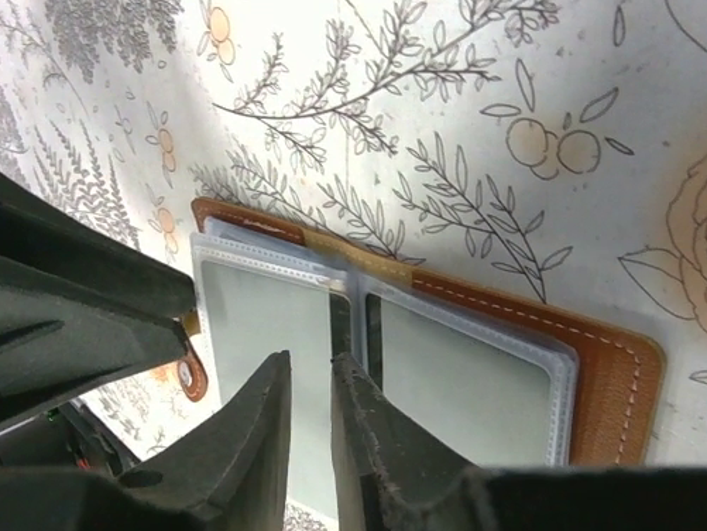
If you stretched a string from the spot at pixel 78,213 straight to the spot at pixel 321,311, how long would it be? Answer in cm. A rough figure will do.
Roughly 21 cm

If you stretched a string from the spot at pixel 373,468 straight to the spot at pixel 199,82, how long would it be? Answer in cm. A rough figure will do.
Roughly 16 cm

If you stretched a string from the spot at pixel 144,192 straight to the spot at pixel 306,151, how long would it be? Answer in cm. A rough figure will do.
Roughly 11 cm

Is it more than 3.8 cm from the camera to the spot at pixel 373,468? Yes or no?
Yes

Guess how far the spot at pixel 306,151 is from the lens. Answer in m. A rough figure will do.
Roughly 0.17 m

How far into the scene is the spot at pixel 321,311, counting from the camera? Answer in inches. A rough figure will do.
Roughly 7 in

